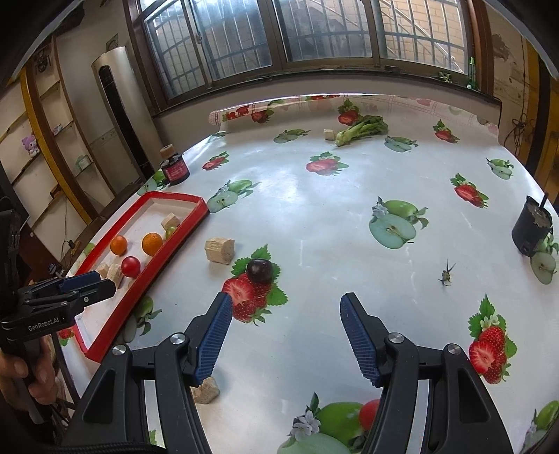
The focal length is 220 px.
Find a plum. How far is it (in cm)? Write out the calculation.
Position in the image: (259, 270)
Edges: (246, 270), (273, 271)
Size in the image = √((273 − 246)² + (271 − 270)²) = 27 px
Real size ≈ 2.8 cm
Distance from the camera = focal length × real size ÷ size in the image = 220 × 2.8 ÷ 27 = 22.8 cm
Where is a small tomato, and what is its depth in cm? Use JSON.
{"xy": [369, 413], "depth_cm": 10.6}
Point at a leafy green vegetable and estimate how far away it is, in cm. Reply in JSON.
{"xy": [361, 129], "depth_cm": 40.7}
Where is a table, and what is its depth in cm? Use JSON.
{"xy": [256, 372], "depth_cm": 16.0}
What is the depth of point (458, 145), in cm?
35.5
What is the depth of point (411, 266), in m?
0.198
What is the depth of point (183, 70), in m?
1.382
